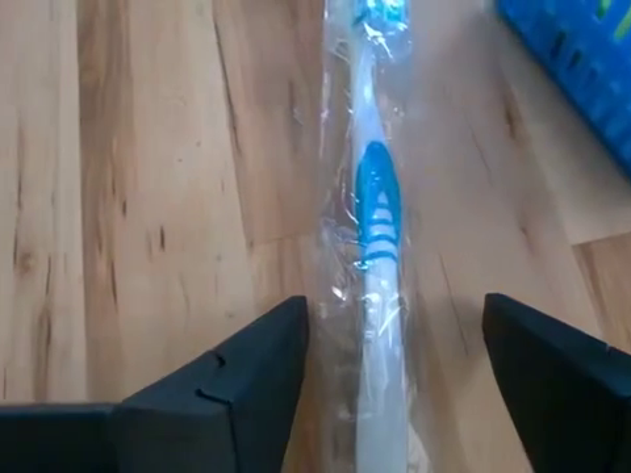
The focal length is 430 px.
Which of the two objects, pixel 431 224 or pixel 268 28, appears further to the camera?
pixel 268 28

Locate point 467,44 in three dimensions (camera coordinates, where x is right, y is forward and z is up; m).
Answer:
(0.047, 0.127, 0.059)

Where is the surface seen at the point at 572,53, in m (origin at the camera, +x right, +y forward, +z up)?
(0.070, 0.109, 0.050)

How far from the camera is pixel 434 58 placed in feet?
0.413

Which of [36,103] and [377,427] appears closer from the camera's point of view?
[377,427]

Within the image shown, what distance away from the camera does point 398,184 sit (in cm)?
11.5

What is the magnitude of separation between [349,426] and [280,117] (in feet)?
0.276

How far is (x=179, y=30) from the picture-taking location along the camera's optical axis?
137mm

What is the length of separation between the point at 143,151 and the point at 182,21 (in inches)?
1.80

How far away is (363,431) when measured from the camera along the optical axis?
9.1 centimetres

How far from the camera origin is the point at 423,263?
107mm

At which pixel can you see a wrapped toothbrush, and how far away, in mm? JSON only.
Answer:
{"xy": [373, 263], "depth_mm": 98}

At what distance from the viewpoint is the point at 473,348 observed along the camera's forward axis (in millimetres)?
100

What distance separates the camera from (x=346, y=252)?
0.357ft

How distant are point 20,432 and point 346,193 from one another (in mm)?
86

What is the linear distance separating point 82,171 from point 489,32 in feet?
0.415

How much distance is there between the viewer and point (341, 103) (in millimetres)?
120

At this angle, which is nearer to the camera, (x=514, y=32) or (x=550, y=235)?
(x=550, y=235)
